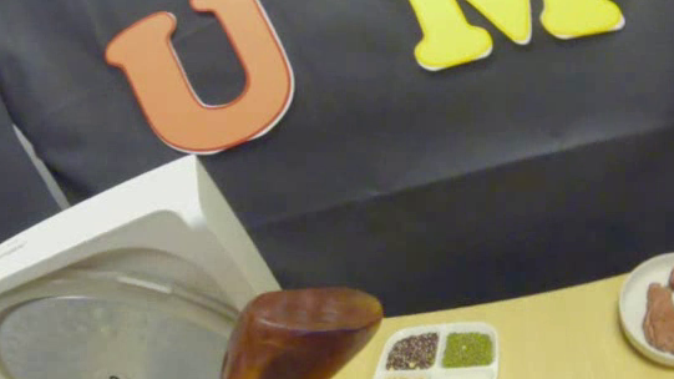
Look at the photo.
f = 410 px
The segment joining the surface at [431, 170] and the surface at [465, 257] has a length of 7 inches.
Relative to the camera, the surface at [194, 40] sits at a depth of 23 inches.
The surface at [431, 170] has a depth from the camera of 24 inches.
The surface at [465, 257] is at a depth of 25 inches.
The range from the camera to the surface at [467, 52] is 21 inches.
